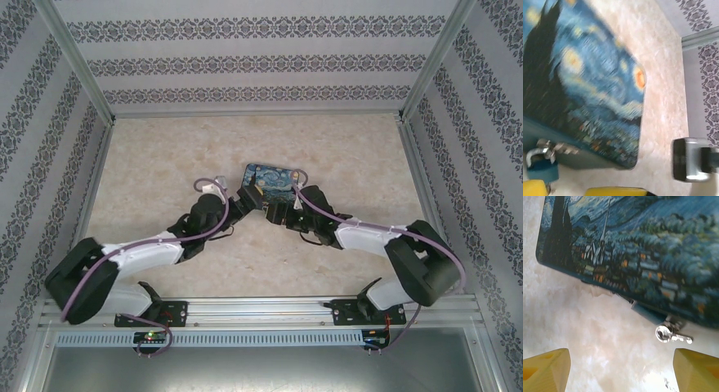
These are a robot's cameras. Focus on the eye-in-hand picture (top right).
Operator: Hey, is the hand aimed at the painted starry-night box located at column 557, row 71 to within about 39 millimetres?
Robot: nope
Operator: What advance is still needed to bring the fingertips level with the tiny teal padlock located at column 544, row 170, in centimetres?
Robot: Roughly 8.2 centimetres.
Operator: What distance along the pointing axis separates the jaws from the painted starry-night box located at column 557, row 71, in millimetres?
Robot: Looks like 87 millimetres.
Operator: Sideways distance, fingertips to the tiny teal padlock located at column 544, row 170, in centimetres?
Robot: Looks like 9.3 centimetres left.
